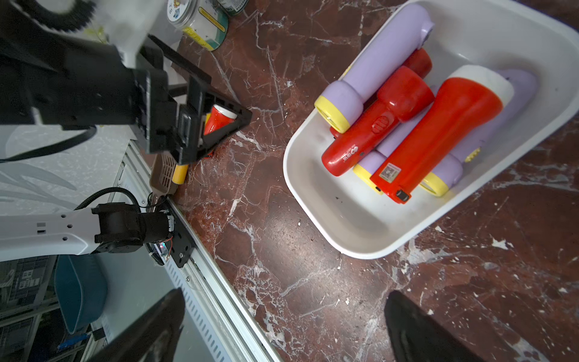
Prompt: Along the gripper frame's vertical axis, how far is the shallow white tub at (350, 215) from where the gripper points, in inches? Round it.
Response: Shift 3 inches down.

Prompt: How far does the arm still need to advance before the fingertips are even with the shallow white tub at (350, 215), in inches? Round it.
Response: 7 inches in the pointing direction.

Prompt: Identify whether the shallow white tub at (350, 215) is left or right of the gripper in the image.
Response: That's right.

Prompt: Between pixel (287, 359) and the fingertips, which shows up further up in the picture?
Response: The fingertips are further up in the picture.

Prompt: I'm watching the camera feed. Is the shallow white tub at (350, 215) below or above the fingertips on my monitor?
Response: The shallow white tub at (350, 215) appears above the fingertips in the camera image.

